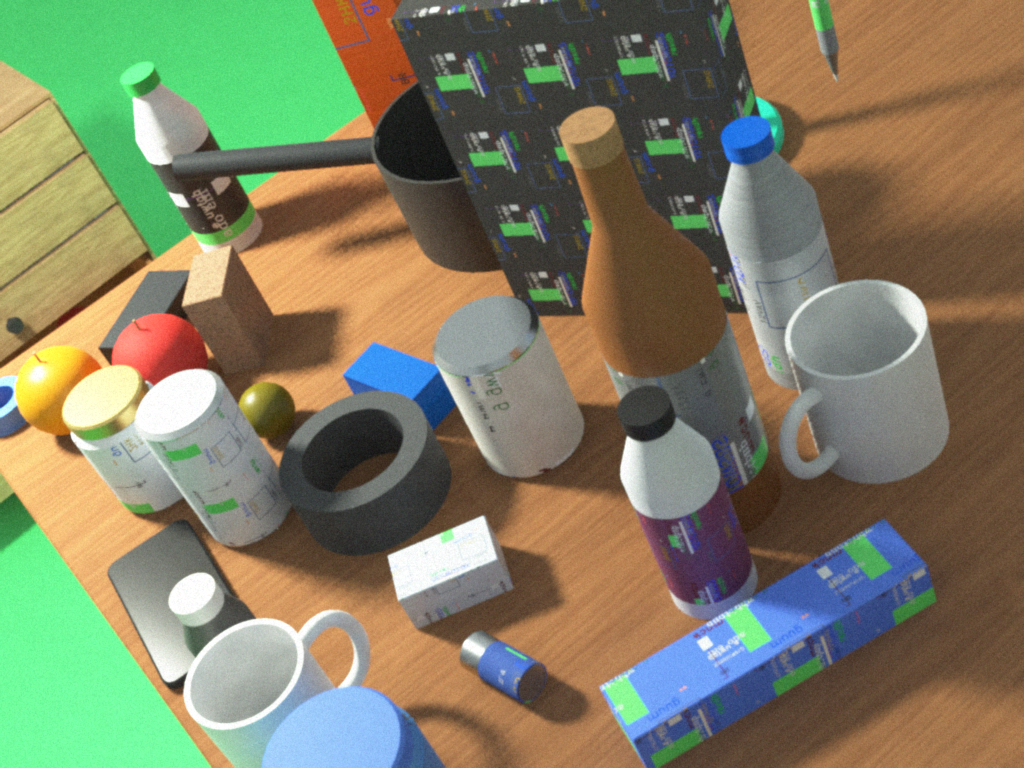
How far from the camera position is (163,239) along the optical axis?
3065mm

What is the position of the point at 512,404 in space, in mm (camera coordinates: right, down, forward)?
(0, 13, 1030)

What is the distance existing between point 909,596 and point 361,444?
421mm

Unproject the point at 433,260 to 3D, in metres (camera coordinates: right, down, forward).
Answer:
(-0.064, -0.100, 1.286)

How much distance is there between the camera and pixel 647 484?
87.6 cm

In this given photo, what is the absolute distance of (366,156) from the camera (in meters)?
1.270

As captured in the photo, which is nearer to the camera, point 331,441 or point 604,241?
point 604,241

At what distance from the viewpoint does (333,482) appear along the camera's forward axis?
113.8 centimetres

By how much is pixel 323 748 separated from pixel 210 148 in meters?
0.668

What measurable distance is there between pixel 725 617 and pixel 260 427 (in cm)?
42.4

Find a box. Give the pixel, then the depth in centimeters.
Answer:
(769, 643), 88.2 centimeters

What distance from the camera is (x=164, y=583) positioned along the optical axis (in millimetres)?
1117

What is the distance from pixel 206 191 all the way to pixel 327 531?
40.5cm

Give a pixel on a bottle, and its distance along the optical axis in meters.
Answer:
(184,133), 1.314 meters

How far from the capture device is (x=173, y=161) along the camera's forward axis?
4.231 ft

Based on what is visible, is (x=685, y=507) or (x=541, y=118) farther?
(x=541, y=118)

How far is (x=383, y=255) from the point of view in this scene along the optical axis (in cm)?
131.9

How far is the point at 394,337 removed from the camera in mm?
1238

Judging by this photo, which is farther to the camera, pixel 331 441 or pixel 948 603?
pixel 331 441
